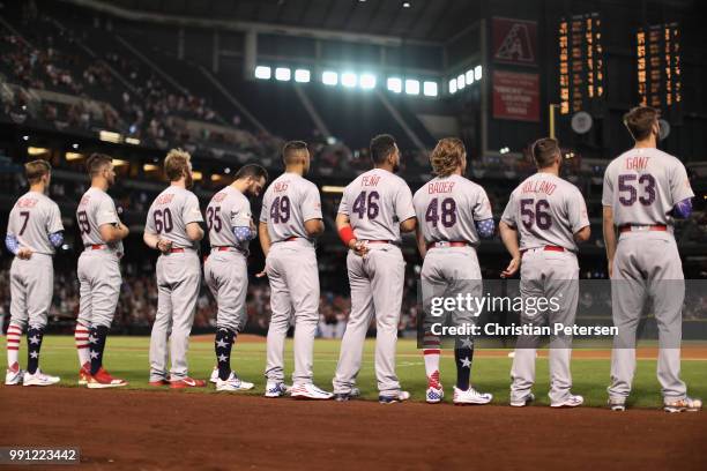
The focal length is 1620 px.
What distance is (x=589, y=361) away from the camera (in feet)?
91.5

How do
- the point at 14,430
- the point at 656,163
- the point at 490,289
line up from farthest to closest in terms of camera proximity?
the point at 490,289, the point at 656,163, the point at 14,430

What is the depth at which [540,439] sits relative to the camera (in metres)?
10.4

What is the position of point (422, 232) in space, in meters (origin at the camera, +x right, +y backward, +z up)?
(0.65, -15.39, 0.03)

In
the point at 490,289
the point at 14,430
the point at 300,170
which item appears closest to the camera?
the point at 14,430

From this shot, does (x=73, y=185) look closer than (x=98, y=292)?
No

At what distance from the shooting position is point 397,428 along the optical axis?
11250mm

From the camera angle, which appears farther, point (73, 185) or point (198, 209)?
point (73, 185)

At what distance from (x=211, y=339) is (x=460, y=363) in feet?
122

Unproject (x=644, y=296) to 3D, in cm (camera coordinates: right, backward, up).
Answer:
(244, -1355, -51)

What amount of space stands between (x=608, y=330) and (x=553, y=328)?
29365 millimetres

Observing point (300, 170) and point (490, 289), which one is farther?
point (490, 289)

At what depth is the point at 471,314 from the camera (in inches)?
570

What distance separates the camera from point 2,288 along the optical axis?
57.9 meters

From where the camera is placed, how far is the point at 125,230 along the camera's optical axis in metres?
18.0

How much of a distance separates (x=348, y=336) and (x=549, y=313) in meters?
2.18

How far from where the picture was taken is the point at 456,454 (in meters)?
9.30

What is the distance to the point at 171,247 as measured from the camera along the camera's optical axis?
57.9 ft

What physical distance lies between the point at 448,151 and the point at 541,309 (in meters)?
1.91

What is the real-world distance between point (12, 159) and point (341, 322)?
16.5 m

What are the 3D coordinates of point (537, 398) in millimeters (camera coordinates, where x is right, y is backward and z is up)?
(1739, -15266, -1543)

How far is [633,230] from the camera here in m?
13.5

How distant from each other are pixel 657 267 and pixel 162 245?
6.26 m
